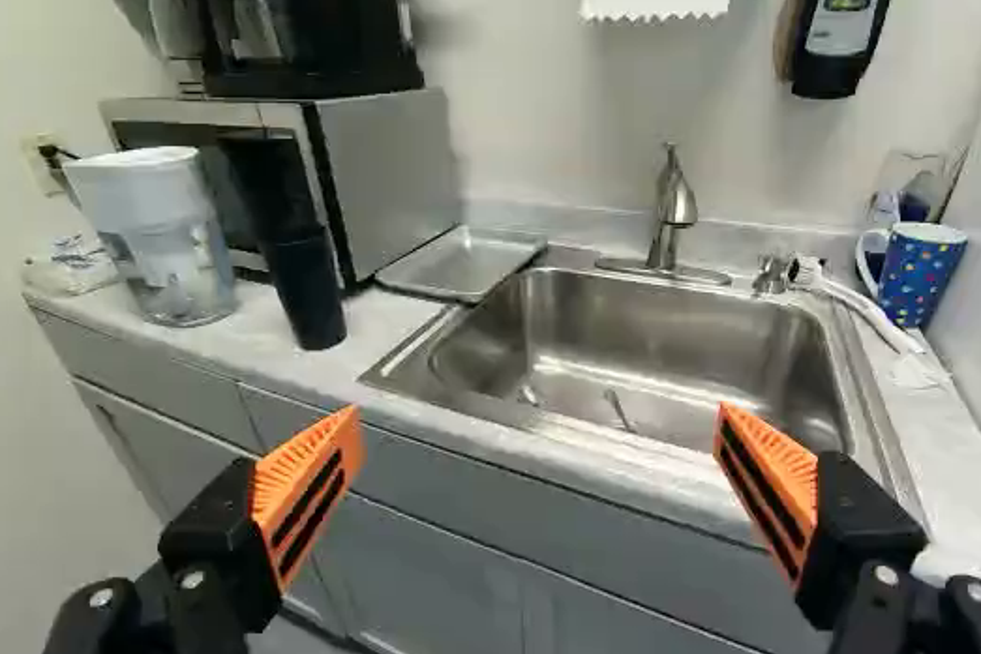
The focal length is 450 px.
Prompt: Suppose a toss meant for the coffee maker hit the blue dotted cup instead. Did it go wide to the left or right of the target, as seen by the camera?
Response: right

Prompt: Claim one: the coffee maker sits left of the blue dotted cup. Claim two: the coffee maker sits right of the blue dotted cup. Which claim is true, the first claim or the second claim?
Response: the first claim

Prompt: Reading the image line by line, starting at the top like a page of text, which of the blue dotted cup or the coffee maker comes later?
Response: the blue dotted cup

